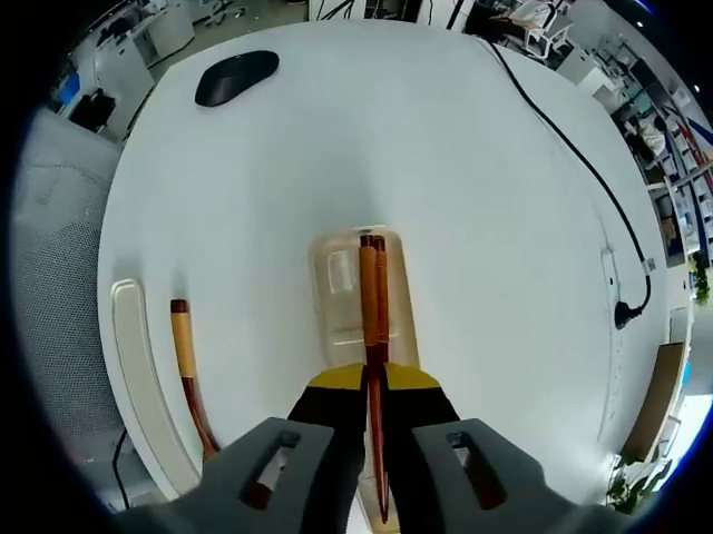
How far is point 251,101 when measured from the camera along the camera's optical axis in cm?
17.5

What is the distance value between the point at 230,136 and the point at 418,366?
0.786 feet

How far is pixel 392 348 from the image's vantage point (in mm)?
134

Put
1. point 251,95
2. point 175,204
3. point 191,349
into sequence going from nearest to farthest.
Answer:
point 191,349 < point 175,204 < point 251,95

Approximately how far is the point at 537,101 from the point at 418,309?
1.241 ft

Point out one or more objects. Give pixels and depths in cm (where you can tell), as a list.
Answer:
- wooden spoon (184,357): 12.0 cm
- black mouse (237,75)
- black cable (578,155)
- pale open cutlery case (334,293): 14.4 cm

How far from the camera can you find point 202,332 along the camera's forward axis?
0.130 meters

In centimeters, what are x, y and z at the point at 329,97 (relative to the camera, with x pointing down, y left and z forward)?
(-15.5, 3.6, 18.2)

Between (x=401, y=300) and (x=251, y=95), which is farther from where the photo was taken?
(x=251, y=95)

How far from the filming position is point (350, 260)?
149 mm

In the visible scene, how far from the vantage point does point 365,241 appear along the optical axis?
127 mm

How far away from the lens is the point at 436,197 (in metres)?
0.168

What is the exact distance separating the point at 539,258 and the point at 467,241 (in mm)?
80

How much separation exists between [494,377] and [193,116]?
1.245 feet

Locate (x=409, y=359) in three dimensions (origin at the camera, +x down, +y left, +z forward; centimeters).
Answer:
(6.2, -2.6, 13.5)

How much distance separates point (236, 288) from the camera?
0.140 metres

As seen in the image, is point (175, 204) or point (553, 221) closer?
point (175, 204)

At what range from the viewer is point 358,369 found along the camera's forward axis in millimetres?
98
